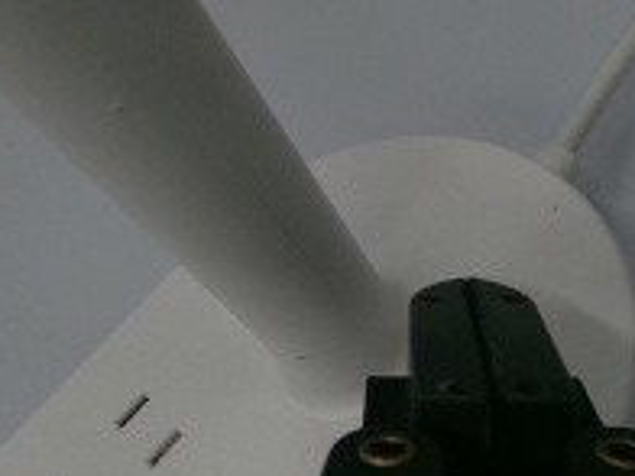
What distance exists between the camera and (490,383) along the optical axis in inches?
2.86

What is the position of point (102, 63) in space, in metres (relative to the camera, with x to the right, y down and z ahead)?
(-0.020, -0.016, 0.071)

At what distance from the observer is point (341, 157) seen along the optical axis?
15.6 cm

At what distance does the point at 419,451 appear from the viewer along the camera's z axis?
0.07 meters

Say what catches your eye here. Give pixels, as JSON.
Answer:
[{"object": "thin white power cord", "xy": [633, 50]}]

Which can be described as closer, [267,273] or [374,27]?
[267,273]

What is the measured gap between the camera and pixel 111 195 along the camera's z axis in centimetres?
8.6

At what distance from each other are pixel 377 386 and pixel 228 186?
3.1cm

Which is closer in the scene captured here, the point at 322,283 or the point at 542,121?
the point at 322,283

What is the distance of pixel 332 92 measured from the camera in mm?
217

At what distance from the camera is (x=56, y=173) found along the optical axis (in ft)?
0.84

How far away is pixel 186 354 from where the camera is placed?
0.467 ft

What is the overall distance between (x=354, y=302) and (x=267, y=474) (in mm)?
35

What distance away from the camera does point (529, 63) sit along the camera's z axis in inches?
7.43

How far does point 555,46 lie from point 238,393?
4.99 inches

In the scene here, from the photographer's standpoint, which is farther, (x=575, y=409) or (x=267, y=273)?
(x=267, y=273)

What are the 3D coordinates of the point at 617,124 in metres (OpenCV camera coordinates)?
(0.073, -0.028, 0.166)
